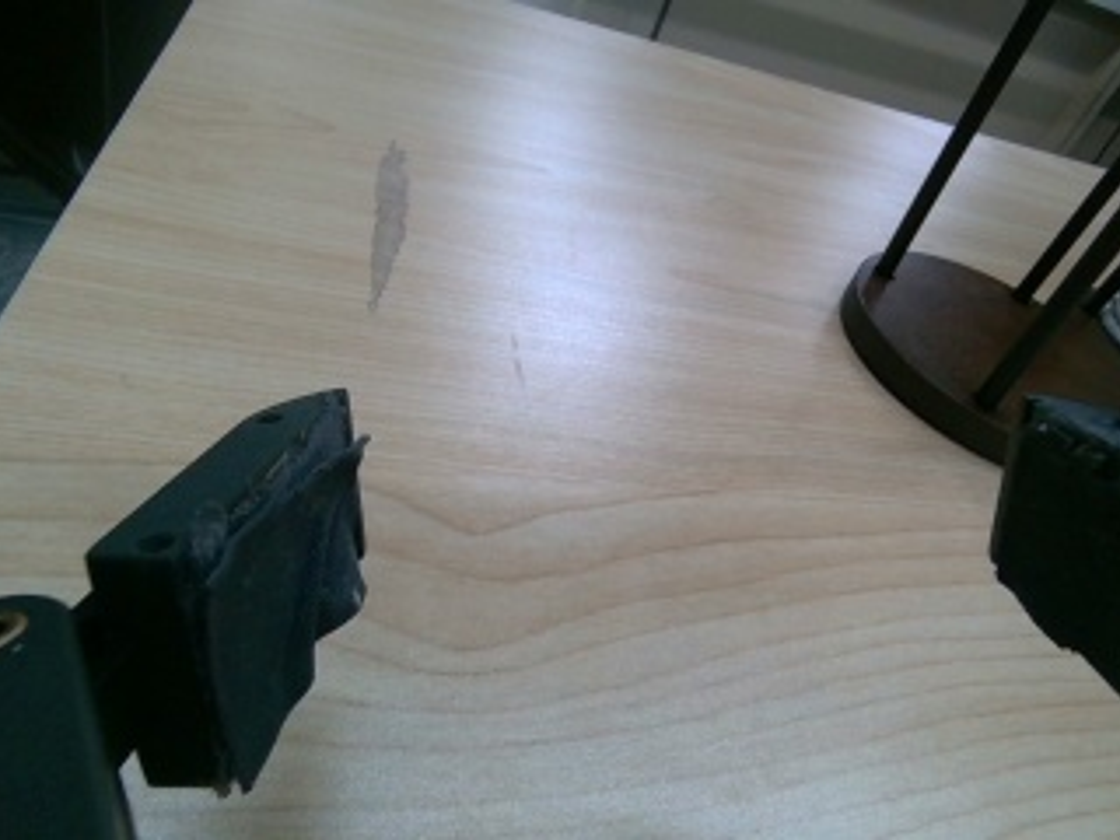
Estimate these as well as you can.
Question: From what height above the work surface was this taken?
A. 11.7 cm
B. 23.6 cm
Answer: A

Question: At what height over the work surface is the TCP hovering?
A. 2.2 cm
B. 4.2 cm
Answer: B

